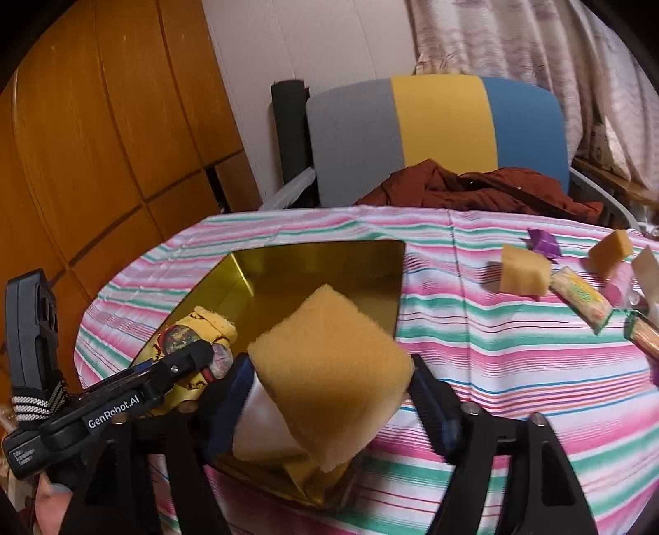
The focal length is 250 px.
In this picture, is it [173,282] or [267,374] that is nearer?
[267,374]

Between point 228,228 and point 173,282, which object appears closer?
point 173,282

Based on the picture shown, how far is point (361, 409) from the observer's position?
87 millimetres

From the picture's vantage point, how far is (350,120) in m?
0.83

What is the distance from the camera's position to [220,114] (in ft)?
3.36

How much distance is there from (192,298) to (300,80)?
3.794 ft

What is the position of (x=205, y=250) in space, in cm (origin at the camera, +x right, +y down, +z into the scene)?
(-29.2, -9.0, 55.0)

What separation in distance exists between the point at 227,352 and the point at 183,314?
161mm

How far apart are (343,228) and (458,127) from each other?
2.337 feet

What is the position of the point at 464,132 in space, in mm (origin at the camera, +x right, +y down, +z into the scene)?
(501, -572, 700)

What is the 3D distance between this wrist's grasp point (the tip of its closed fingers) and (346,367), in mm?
38

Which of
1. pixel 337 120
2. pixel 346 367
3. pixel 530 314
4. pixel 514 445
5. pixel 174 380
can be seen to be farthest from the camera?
pixel 337 120

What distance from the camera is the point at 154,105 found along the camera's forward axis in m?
0.64

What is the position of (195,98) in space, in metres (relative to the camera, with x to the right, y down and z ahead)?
(-0.631, -0.904, 0.829)

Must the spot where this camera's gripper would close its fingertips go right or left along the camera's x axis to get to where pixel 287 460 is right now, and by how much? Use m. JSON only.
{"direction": "left", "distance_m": 0.030}

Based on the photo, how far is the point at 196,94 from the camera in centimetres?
82.6

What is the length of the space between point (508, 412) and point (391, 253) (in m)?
0.21

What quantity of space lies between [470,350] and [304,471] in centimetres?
17.4

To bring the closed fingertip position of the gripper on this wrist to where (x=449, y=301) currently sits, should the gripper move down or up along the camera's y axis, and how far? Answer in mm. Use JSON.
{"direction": "up", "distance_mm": 23}

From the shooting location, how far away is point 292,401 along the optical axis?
90 mm

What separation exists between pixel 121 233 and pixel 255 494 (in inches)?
34.90

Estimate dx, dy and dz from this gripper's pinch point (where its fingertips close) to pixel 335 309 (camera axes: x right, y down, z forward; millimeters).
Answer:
(2, -27, -15)

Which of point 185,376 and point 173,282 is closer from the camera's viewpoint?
point 185,376

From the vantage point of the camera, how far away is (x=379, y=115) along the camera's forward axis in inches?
31.03

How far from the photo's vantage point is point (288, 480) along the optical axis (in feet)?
0.49

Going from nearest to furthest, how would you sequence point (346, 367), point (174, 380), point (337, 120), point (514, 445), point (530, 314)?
point (514, 445) < point (346, 367) < point (174, 380) < point (530, 314) < point (337, 120)

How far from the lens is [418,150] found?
80.1cm
